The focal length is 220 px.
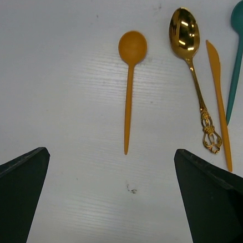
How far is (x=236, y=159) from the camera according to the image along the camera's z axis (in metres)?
0.296

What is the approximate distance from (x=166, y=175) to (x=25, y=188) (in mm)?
225

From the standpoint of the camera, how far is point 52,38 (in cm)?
34.0

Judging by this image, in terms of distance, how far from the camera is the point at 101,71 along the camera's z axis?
327 millimetres

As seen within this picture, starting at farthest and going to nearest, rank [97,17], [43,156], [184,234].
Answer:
[97,17]
[184,234]
[43,156]

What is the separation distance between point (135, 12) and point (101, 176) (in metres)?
0.250

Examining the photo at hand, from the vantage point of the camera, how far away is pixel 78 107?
32.5 centimetres

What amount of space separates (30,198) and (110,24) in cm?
28.9

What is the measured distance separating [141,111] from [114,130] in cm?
4.8

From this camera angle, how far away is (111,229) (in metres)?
0.303

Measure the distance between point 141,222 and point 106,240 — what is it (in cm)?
5.7

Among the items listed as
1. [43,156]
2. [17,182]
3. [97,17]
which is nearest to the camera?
[17,182]

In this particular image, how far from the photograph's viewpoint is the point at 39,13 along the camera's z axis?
0.347 meters

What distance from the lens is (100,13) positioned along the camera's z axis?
336mm

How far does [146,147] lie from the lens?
309 millimetres

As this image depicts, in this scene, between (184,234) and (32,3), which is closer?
(184,234)

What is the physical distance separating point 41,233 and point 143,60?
0.298m

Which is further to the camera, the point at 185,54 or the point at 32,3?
the point at 32,3

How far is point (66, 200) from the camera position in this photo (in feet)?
1.029

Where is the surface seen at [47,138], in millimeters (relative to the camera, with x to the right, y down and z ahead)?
(-112, 26, 326)

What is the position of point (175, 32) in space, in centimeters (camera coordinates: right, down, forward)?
(7.4, -12.2, 29.9)

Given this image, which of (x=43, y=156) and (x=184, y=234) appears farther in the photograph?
(x=184, y=234)

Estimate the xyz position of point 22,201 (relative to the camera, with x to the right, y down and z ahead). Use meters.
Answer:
(-0.051, 0.042, 0.110)
